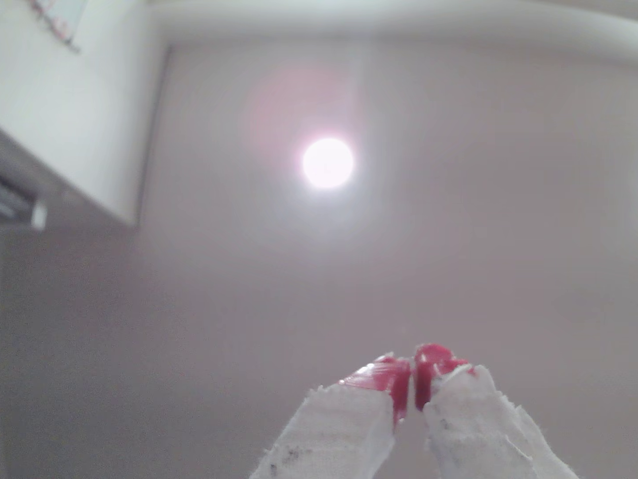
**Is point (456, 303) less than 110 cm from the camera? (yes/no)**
Yes.

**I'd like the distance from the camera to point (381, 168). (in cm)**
Roughly 89.1 cm from the viewpoint.

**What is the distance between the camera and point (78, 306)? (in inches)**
Depth: 36.4 in.

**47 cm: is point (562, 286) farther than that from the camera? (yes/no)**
Yes.

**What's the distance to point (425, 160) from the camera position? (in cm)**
The camera is 88.4 cm from point (425, 160).

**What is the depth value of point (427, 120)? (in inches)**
35.2 in or so.

